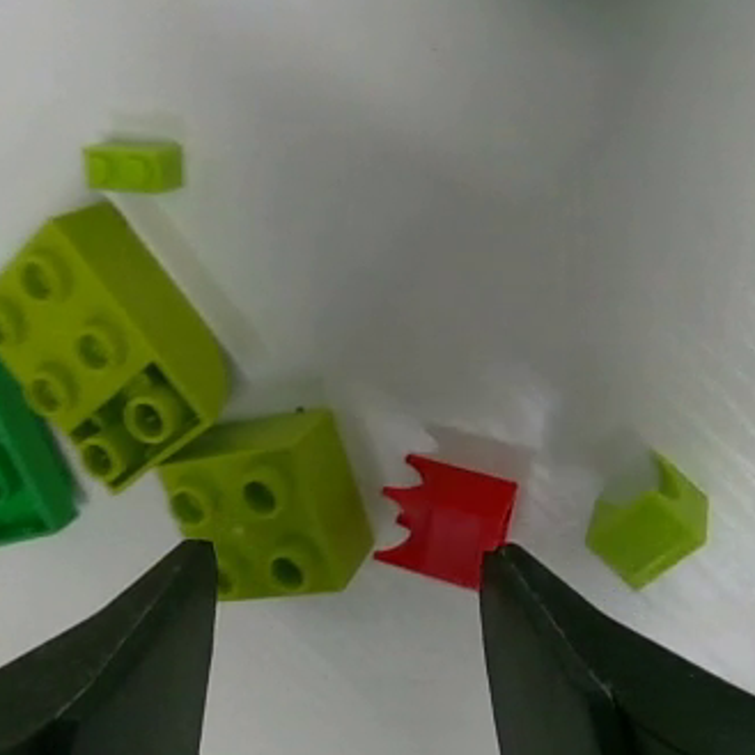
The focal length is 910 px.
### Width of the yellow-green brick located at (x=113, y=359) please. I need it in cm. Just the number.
4.6

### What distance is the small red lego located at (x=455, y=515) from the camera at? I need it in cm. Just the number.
16.7

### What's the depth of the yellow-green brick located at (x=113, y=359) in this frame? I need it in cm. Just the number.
16.5

